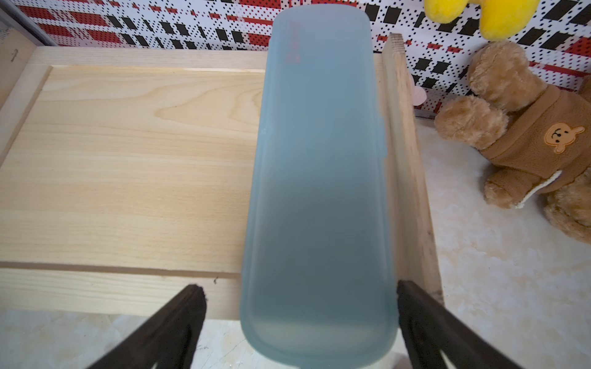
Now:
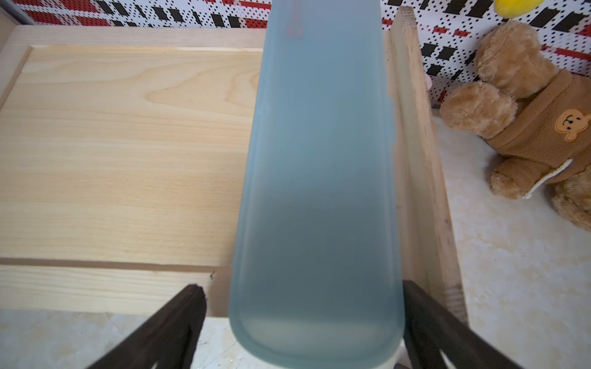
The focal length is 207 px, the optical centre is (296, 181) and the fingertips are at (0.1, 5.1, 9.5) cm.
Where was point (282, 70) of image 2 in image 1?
[282, 92]
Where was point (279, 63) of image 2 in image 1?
[279, 85]
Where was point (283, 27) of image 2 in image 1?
[284, 51]
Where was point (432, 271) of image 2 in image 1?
[416, 278]
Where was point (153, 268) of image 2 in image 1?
[161, 273]
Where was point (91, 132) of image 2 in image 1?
[105, 146]
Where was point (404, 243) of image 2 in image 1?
[394, 250]
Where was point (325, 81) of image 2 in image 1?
[322, 103]
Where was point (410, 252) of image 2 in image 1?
[398, 260]
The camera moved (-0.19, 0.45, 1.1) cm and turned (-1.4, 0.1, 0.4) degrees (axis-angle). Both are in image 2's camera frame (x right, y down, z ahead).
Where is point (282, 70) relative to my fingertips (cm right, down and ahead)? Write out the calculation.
Match in image 1: (282, 92)
Lens distortion: small
Corrected for the turn = (282, 92) rotated by (1.4, -0.1, -0.4) degrees = (281, 86)
Disparity in y = 86 - 70 = 16 px
Pixels from centre = 86 - 181 = -95 px
Depth = (focal length * move down - pixels from centre * move ahead) / disparity = (207 * 0.45 - (-95) * 1.1) / 16 = (93.15 - (-104.5)) / 16 = 197.65 / 16 = 12.4 cm
Right of the camera ~ -0.8 cm
Down from the camera ~ -6.2 cm
From the fingertips = (right, down, depth) - fingertips = (-0.8, -6.2, 12.4) - (0.1, 5.1, 9.5) = (-0.9, -11.3, 2.9) cm
Between the fingers? no
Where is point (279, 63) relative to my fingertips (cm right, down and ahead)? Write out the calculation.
Match in image 1: (279, 85)
Lens distortion: small
Corrected for the turn = (279, 85) rotated by (1.4, -0.1, -0.4) degrees = (278, 79)
Disparity in y = 79 - 63 = 16 px
Pixels from centre = 79 - 181 = -102 px
Depth = (focal length * move down - pixels from centre * move ahead) / disparity = (207 * 0.45 - (-102) * 1.1) / 16 = (93.15 - (-112.2)) / 16 = 205.35 / 16 = 12.8 cm
Right of the camera ~ -1.1 cm
Down from the camera ~ -6.8 cm
From the fingertips = (right, down, depth) - fingertips = (-1.1, -6.8, 12.8) - (0.1, 5.1, 9.5) = (-1.2, -11.9, 3.3) cm
Between the fingers? no
